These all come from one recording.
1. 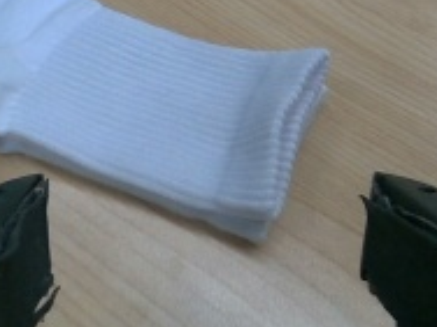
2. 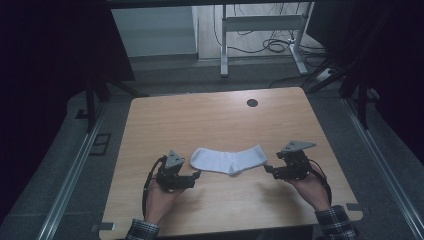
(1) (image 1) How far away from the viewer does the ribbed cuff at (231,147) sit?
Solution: Somewhere near 0.175 m.
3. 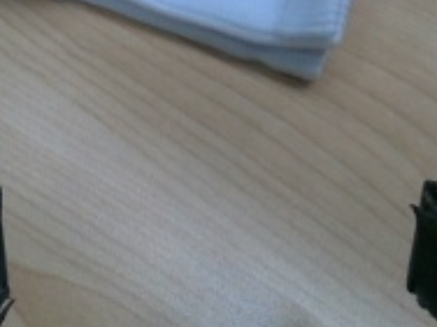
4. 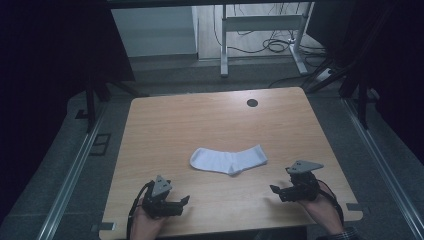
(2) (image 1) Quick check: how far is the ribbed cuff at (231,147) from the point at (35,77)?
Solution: The distance is about 0.080 m.
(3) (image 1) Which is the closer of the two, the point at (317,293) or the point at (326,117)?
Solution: The point at (317,293) is nearer.
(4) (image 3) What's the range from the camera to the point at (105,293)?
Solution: About 0.138 m.
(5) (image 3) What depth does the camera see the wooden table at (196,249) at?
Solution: Around 0.148 m.
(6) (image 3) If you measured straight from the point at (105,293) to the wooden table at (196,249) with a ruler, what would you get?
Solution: Just about 0.029 m.
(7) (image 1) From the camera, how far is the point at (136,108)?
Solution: The depth is 0.188 m.
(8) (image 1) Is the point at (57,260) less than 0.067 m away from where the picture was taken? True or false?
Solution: false
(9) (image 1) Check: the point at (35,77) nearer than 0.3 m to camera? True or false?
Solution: true
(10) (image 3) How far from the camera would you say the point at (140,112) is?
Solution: The camera is 0.169 m from the point at (140,112).
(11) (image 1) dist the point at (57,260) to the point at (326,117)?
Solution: approx 0.114 m
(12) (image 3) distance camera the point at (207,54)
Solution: The depth is 0.184 m.
